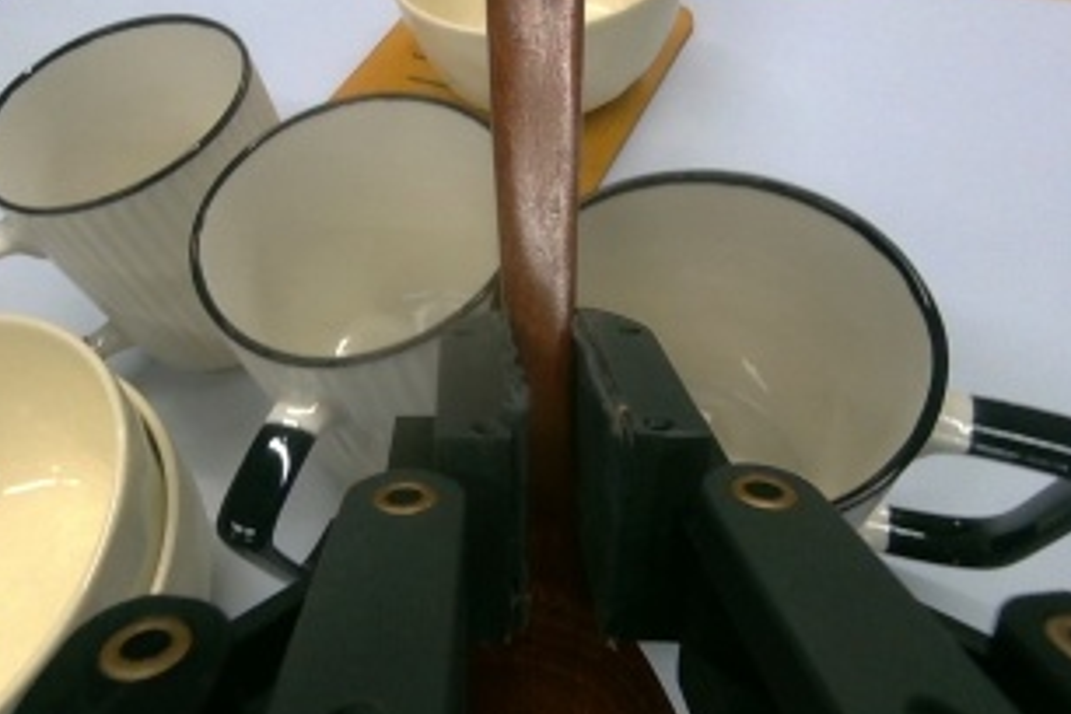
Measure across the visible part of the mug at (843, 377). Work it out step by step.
Real size: about 12.3 cm
Edges: (617, 184), (1040, 545)
Apparent size = sqrt((1040 - 617)^2 + (545 - 184)^2) = 556 px
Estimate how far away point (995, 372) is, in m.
0.239
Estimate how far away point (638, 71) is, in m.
0.301
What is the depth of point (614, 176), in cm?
31.0
